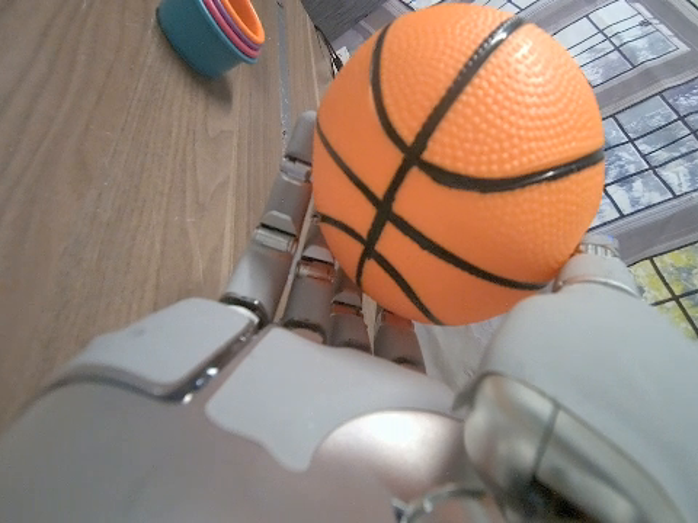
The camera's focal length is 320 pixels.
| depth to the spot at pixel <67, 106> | 19.4 cm. |
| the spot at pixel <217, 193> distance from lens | 27.0 cm. |
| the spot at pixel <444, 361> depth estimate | 46.8 cm. |
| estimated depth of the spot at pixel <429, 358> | 48.0 cm. |
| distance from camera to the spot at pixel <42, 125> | 17.9 cm. |
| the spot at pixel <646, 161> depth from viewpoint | 42.4 cm. |
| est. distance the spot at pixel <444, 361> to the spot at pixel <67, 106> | 45.4 cm. |
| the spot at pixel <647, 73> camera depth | 47.3 cm. |
